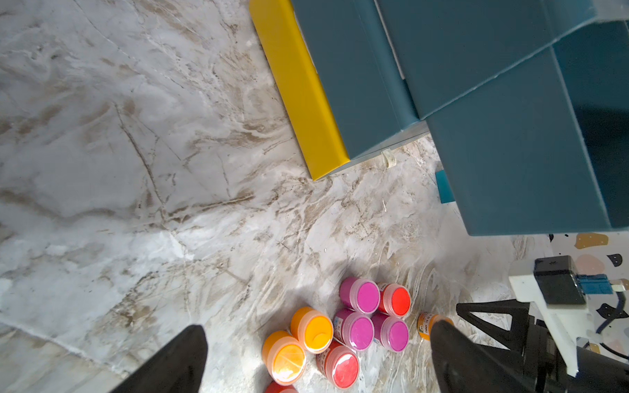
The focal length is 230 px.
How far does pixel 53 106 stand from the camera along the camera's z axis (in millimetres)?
186

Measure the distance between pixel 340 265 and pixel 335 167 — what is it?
115 mm

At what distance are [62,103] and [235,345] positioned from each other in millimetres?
236

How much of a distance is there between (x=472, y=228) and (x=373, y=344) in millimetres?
202

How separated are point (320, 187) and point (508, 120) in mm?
191

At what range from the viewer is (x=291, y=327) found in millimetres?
235

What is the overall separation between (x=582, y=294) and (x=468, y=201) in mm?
153

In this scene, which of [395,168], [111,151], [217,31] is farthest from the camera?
[395,168]

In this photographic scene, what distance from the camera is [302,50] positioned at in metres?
0.213

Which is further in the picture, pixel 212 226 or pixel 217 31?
pixel 217 31

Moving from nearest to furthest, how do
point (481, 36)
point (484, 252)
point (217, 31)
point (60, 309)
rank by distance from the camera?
1. point (481, 36)
2. point (60, 309)
3. point (217, 31)
4. point (484, 252)

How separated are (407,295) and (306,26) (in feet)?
0.915

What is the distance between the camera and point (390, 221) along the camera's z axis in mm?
318

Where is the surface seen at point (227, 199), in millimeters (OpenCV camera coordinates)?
(-85, 4, 230)

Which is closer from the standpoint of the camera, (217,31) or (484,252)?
(217,31)

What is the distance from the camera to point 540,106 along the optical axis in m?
0.099

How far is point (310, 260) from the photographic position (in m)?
0.257

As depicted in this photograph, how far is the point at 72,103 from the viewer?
0.627ft

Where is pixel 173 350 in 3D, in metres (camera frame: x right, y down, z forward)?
(-0.047, 0.048, 0.077)

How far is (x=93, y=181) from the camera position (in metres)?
0.188

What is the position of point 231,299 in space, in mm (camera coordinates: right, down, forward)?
(-77, 90, 217)

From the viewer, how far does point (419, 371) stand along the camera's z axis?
11.70 inches

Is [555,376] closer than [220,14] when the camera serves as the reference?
Yes
